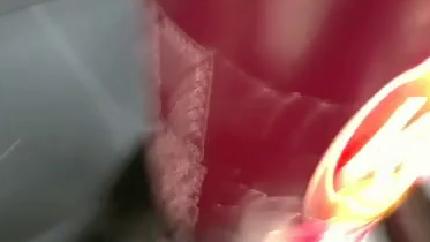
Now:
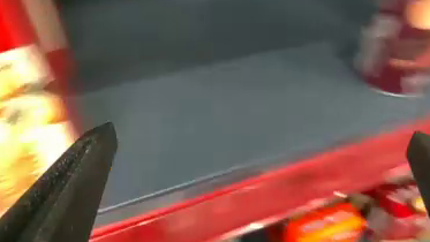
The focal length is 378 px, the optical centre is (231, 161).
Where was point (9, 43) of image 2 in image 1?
out of view
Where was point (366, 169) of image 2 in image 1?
out of view
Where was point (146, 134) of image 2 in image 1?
out of view
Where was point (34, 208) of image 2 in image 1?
on the gripper
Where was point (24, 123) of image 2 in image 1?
out of view
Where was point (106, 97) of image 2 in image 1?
out of view
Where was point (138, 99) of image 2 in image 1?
out of view
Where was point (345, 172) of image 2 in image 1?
out of view
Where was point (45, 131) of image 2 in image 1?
out of view
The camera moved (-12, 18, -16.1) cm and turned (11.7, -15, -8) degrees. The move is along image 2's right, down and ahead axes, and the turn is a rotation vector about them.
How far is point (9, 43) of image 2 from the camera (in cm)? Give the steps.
In image 1: out of view, so can't triangulate
Estimated depth ≈ 14.2 cm
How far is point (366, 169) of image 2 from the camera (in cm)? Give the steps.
In image 1: out of view, so can't triangulate
Estimated depth ≈ 30.8 cm
